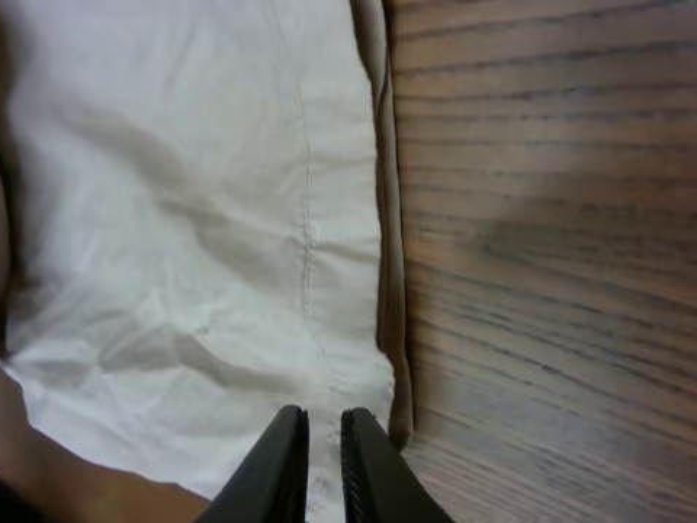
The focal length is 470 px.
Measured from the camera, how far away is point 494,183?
6.02 inches

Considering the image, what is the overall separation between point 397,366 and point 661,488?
0.313ft

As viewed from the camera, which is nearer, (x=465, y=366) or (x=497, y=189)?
(x=497, y=189)

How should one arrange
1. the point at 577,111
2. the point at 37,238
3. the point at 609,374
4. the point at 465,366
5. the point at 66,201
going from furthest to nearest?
the point at 37,238 → the point at 66,201 → the point at 465,366 → the point at 609,374 → the point at 577,111

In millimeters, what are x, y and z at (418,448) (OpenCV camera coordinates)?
(30, 80, 203)

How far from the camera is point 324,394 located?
20.5 centimetres

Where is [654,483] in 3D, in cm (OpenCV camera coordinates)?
(10.2, 7.4, 16.2)

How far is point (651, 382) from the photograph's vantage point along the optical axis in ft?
0.497

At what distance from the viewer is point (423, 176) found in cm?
16.3

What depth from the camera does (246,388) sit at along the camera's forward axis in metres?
0.222

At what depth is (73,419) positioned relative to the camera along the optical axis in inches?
10.65

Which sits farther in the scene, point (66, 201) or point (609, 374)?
point (66, 201)

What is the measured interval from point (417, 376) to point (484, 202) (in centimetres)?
7.6

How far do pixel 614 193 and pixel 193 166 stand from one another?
15.7 centimetres

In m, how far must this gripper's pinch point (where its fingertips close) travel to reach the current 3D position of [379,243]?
0.089

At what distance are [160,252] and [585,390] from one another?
187 millimetres

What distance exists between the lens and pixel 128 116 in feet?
0.679

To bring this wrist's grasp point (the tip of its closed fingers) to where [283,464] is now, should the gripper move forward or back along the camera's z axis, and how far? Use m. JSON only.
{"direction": "back", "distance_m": 0.026}

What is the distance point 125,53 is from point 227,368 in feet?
0.488

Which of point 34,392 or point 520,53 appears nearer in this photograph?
point 520,53

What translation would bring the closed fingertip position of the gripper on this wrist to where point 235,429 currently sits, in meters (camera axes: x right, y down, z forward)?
(-0.049, 0.047, 0.130)

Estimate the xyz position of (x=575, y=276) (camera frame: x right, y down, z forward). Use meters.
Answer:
(0.071, 0.005, 0.151)

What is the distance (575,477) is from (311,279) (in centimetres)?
12.1

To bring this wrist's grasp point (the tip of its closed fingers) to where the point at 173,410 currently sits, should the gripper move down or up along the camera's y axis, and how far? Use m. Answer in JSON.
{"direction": "down", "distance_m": 0.042}

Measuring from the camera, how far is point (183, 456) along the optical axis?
0.781 feet

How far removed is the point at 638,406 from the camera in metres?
0.156

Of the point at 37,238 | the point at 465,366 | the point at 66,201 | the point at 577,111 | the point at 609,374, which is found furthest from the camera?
the point at 37,238
